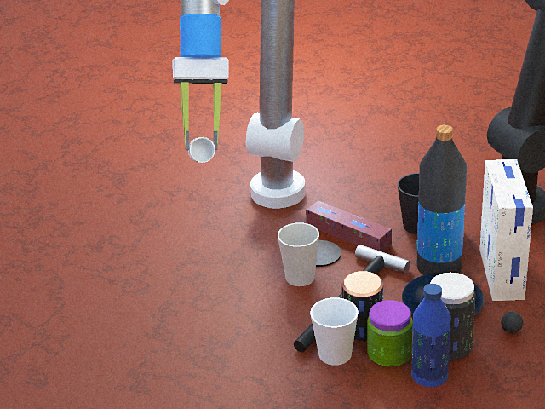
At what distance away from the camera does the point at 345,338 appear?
204.7 centimetres

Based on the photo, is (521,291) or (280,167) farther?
(280,167)

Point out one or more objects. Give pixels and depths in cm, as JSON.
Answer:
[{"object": "bottle", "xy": [441, 206], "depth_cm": 218.7}]

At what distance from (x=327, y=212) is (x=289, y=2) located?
17.09 inches

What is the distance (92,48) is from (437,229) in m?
1.373

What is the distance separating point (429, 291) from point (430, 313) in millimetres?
37

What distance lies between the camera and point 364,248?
2334mm

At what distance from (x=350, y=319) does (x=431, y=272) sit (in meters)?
0.263

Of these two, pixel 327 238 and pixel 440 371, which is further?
pixel 327 238

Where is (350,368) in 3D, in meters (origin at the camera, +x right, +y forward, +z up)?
(0.138, 2.077, -0.290)

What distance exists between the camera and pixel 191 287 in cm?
229.7

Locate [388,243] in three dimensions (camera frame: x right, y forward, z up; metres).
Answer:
(0.235, 2.371, -0.078)

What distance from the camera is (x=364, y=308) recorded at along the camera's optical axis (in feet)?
6.854

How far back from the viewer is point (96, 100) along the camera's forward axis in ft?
9.734

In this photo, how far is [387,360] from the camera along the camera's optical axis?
206.0 cm

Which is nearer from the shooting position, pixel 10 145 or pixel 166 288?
pixel 166 288

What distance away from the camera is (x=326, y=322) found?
2108 millimetres

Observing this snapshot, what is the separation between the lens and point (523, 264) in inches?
85.39
